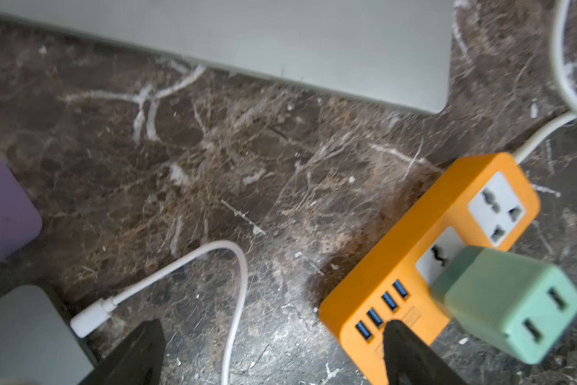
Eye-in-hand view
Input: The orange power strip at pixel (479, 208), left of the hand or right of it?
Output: right
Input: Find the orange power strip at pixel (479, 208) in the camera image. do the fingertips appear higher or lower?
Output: lower
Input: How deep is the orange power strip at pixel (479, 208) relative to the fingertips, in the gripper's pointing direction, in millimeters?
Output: 80 mm
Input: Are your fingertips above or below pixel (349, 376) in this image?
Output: above
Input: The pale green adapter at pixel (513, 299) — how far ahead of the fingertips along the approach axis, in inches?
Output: 1 in
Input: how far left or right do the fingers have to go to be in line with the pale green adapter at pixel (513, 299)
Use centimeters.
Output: right: 11 cm
